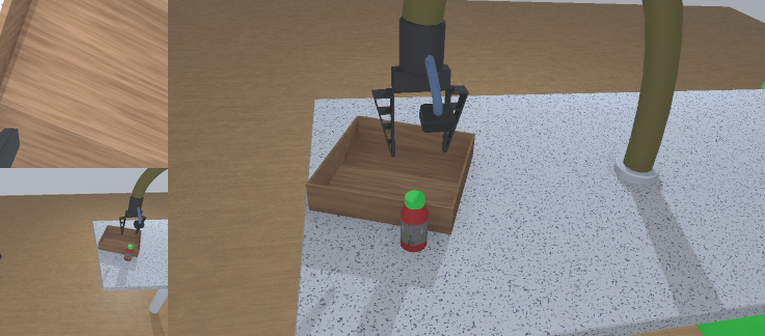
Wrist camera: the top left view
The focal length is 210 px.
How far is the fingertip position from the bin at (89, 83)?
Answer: Around 0.094 meters, I'd say.
